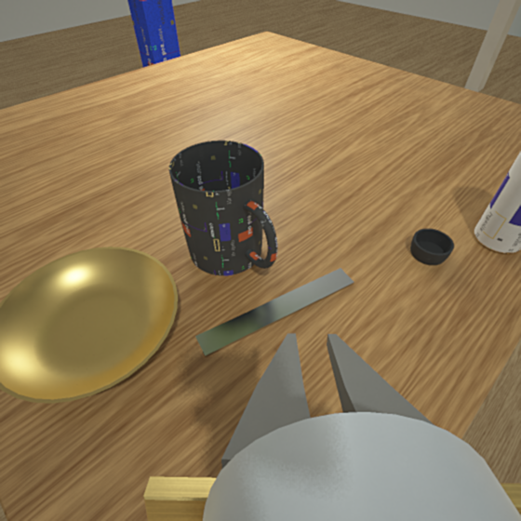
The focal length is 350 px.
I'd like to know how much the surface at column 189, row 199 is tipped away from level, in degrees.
90 degrees

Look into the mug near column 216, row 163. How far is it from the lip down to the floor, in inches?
4.4 inches

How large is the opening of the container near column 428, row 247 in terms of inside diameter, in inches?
1.5 inches

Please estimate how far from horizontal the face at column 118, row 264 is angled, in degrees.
43 degrees

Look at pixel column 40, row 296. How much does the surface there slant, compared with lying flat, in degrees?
40 degrees

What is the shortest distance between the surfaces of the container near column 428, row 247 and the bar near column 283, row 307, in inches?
3.3 inches

